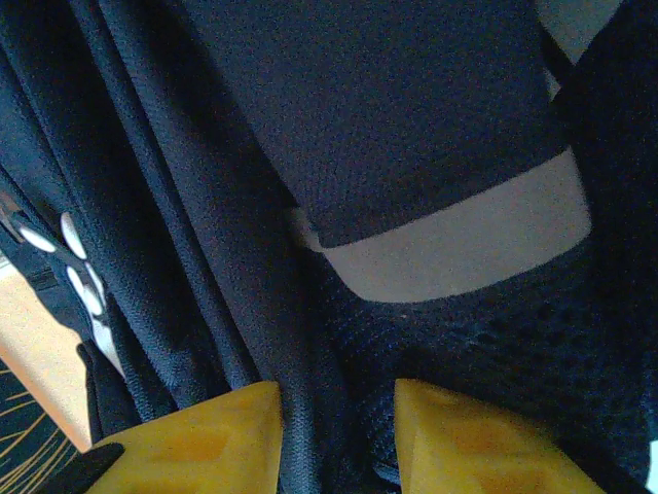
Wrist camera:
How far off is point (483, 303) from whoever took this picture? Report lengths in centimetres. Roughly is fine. 7 centimetres
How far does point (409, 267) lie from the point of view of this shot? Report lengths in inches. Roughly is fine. 3 inches
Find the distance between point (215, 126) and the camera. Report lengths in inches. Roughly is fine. 3 inches
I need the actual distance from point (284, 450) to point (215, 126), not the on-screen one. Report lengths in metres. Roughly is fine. 0.07 metres
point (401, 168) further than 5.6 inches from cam No
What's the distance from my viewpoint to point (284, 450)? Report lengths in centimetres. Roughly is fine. 9 centimetres
